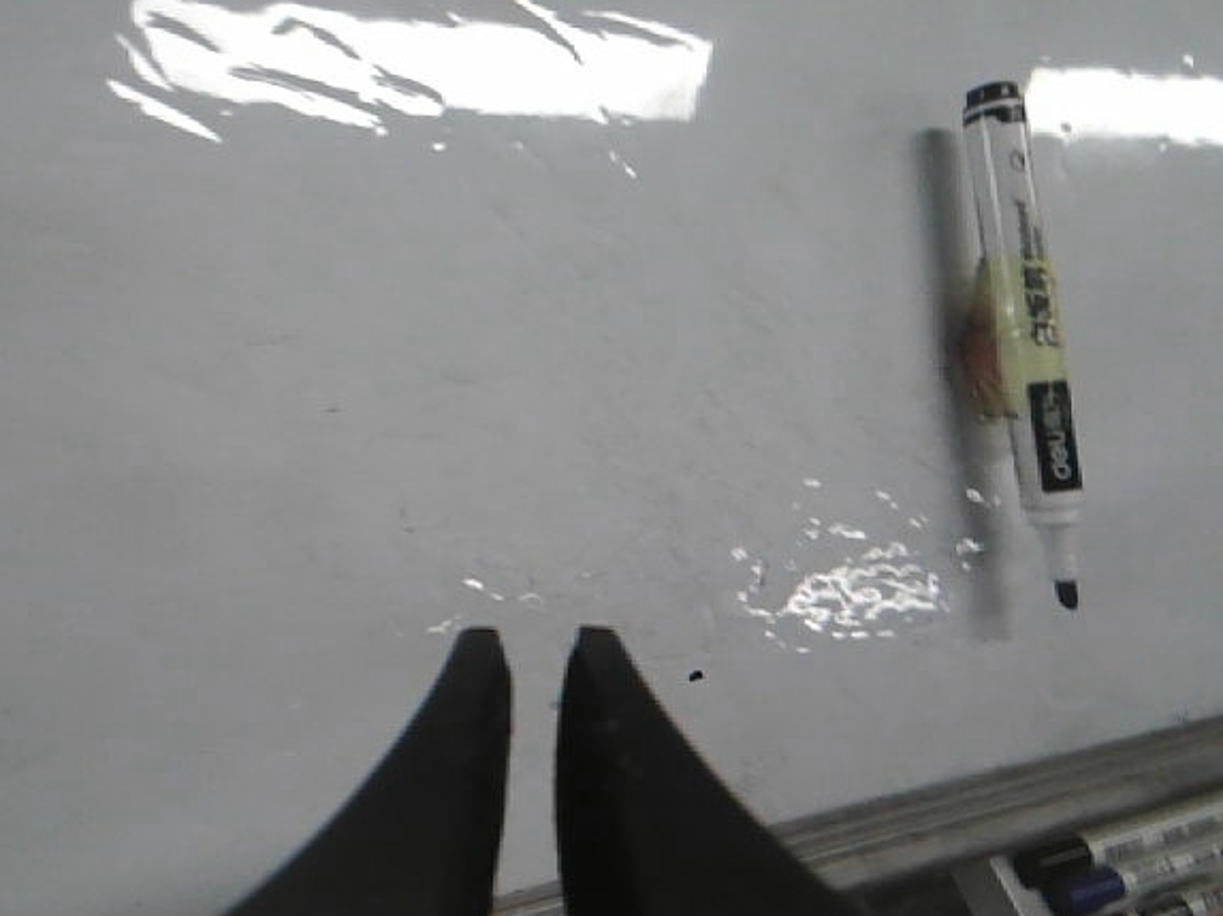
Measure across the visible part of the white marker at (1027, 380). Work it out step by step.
Real span ≈ 14.6 cm
Edges: (982, 87), (1062, 604)
Span in the image = √((1062 - 982)² + (604 - 87)²) = 523 px
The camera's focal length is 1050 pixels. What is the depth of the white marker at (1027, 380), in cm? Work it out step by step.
Depth = focal length · real span / span in the image = 1050 · 14.6 / 523 = 29.3 cm
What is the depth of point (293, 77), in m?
0.244
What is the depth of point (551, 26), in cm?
26.6
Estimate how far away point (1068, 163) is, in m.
0.316
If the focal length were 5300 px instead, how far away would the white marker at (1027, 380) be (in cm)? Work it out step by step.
Depth = focal length · real span / span in the image = 5300 · 14.6 / 523 = 148.0 cm
